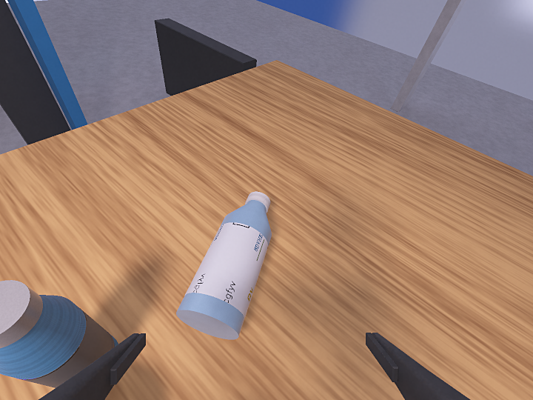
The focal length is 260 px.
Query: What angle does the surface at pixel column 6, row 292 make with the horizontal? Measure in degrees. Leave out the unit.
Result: 0
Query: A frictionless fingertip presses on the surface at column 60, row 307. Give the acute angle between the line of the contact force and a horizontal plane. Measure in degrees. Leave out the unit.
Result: 19
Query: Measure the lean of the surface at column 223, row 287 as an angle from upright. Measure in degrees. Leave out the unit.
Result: 81
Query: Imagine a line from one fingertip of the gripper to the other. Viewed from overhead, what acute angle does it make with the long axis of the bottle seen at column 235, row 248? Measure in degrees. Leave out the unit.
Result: 74
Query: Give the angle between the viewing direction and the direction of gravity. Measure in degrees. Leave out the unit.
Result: 42
